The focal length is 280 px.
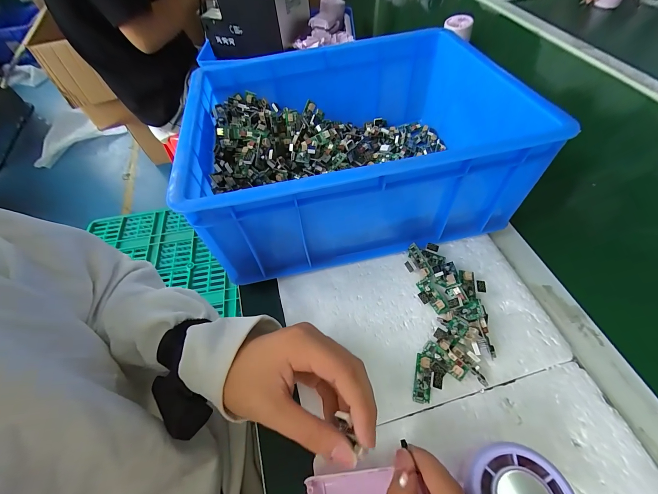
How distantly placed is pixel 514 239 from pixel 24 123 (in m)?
2.291

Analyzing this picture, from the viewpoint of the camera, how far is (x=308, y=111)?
0.369 meters

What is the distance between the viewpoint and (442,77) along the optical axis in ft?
1.314

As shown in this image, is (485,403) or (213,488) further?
(213,488)

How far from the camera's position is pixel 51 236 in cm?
24.5

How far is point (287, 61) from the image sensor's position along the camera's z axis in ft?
1.156

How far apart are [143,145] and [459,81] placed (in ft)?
4.736

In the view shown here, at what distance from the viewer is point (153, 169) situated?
1.580 m

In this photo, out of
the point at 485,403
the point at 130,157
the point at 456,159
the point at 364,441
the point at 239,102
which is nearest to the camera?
the point at 364,441

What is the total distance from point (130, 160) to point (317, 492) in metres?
1.867

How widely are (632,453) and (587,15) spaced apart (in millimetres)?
983

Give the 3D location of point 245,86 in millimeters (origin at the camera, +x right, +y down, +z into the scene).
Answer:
(-108, -209, 363)

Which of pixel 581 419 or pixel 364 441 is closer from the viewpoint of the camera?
pixel 364 441

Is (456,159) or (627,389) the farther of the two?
(627,389)

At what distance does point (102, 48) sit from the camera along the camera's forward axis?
68.4 centimetres

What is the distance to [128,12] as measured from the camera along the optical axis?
2.058 feet

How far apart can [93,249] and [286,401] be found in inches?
9.82

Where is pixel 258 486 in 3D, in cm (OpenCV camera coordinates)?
(-8.3, 28.2, 32.8)

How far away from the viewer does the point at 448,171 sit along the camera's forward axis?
0.233 meters

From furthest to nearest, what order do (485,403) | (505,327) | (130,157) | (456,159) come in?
(130,157) > (505,327) > (485,403) > (456,159)

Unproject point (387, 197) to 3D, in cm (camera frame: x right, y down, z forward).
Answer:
(5.2, -4.4, 24.6)

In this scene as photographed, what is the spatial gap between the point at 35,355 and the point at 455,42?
20.89 inches

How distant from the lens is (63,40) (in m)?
0.872
